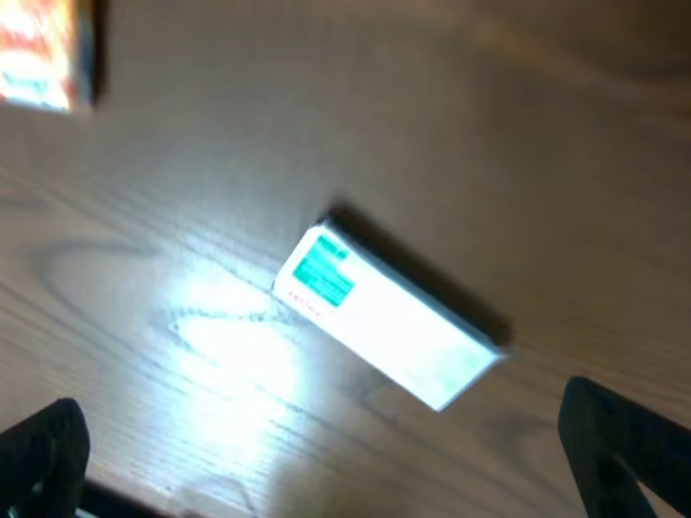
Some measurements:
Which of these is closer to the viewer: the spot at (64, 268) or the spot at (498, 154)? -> The spot at (498, 154)
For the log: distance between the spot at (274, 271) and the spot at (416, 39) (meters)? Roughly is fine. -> 0.15 metres
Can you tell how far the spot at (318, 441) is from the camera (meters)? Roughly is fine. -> 0.32 metres
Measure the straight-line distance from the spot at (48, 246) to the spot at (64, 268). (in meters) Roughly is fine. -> 0.02 metres
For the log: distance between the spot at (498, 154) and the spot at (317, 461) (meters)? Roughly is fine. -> 0.23 metres
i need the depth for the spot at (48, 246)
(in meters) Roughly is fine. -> 0.30 metres
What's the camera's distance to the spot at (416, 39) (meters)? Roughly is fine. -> 0.25 metres
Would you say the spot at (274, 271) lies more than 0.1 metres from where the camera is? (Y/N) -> Y
